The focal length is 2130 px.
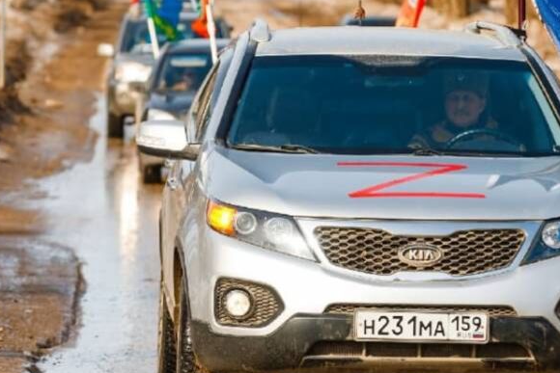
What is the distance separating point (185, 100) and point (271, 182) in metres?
14.4

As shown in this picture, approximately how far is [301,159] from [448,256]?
0.88 meters

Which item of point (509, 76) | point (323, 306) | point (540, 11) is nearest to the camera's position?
point (323, 306)

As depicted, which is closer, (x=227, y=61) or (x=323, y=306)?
(x=323, y=306)

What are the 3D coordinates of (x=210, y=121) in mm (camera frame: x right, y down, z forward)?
(-289, -267, 8804)

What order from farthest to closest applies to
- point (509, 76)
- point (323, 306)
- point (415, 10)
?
point (415, 10) → point (509, 76) → point (323, 306)

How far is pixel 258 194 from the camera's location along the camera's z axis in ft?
25.4

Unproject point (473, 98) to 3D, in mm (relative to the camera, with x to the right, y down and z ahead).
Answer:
(798, -362, 8756)

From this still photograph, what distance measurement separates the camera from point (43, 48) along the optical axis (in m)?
49.3

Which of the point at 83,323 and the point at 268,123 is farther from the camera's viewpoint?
the point at 83,323

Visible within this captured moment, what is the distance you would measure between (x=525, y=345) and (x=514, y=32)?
2.32 metres

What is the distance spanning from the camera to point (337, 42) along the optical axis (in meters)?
9.10

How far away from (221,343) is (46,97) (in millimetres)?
27936

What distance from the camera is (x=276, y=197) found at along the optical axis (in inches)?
303

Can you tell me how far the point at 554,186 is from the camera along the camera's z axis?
7.88 m

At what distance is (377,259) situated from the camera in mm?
7571

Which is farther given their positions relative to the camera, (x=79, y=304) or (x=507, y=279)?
(x=79, y=304)

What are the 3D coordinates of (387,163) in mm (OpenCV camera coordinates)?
(410, -88, 8110)

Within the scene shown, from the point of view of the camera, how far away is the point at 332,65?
8.89m

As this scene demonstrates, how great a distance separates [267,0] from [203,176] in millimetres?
68839

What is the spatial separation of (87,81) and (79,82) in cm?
30

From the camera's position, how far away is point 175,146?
28.6 feet

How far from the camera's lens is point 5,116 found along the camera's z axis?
99.1 ft
